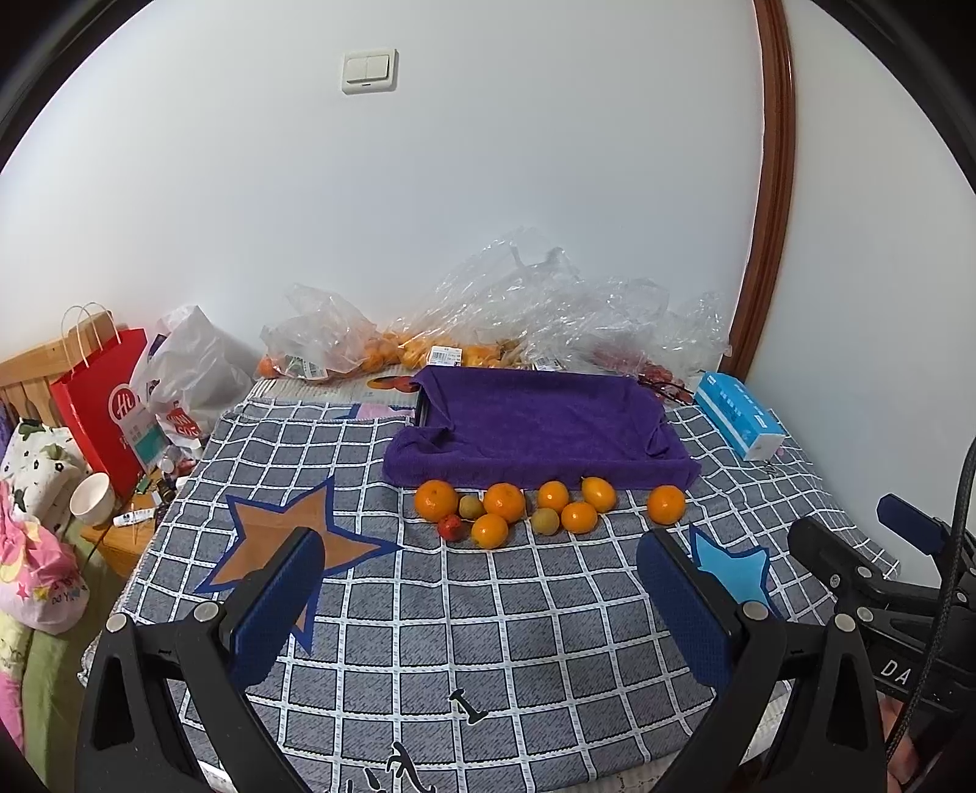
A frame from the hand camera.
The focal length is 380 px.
Operator: if the fingers only open to 91 mm, is the big orange at (435, 499) narrow enough for them?
Robot: Yes.
Operator: Which way across the photo must the blue tissue pack at (743, 422) be dragged so that it reaches the purple towel at (496, 425)? Answer right or left.
Robot: Left.
Operator: Does the big orange at (435, 499) appear to the left or to the right of the blue tissue pack at (743, 422) in the frame?
Robot: Left.
